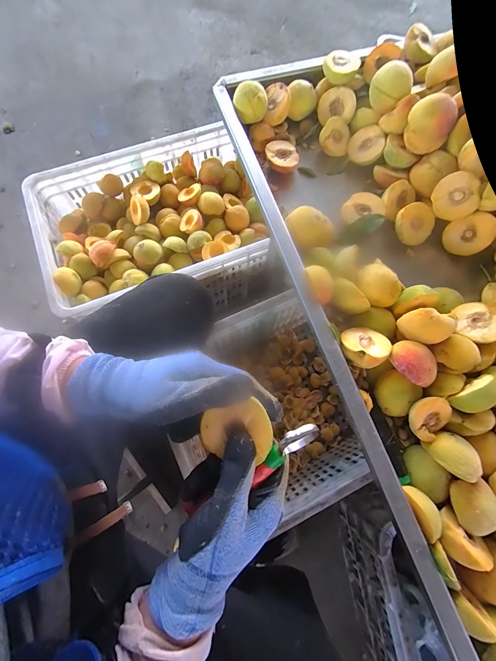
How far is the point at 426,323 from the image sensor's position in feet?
1.116

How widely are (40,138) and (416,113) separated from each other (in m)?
1.279

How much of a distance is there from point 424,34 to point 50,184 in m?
0.816

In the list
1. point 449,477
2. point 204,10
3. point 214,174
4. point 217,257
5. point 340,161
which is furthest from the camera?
point 204,10

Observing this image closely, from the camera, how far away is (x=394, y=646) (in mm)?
488

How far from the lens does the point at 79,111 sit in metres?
1.141

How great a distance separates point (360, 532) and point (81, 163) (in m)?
1.020

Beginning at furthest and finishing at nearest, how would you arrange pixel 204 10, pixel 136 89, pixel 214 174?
pixel 204 10
pixel 136 89
pixel 214 174

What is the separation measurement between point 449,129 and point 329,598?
98.5cm

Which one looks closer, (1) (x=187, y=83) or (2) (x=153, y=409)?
(2) (x=153, y=409)

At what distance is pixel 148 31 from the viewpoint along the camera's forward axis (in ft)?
4.279

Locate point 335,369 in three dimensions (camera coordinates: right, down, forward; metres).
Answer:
(0.108, 0.048, 0.350)

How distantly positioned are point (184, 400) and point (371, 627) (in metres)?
0.768

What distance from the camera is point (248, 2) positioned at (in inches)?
50.36

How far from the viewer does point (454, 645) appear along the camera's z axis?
0.286 m

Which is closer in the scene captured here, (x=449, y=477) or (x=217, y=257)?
(x=449, y=477)

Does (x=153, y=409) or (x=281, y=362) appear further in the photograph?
(x=281, y=362)

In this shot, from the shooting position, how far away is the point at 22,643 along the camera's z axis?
8.60 inches

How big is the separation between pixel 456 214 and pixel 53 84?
1648mm

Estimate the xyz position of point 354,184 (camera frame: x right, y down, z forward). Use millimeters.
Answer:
(185, -255, 498)

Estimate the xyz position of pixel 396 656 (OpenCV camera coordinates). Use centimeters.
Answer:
(25.4, 55.8, 48.9)

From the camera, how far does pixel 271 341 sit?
81.0 cm

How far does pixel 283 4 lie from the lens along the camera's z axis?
4.259 feet
